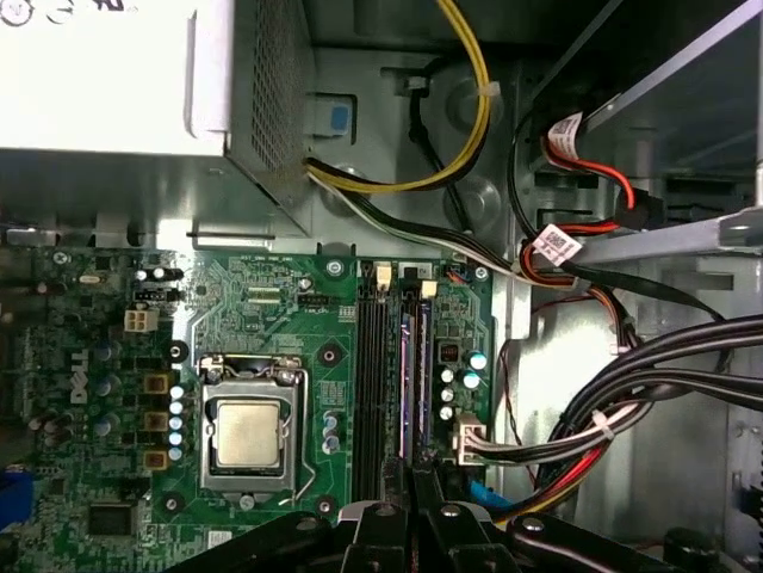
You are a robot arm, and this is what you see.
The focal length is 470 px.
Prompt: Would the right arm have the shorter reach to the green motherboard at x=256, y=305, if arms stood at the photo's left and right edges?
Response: no

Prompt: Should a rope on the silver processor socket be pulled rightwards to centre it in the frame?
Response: yes

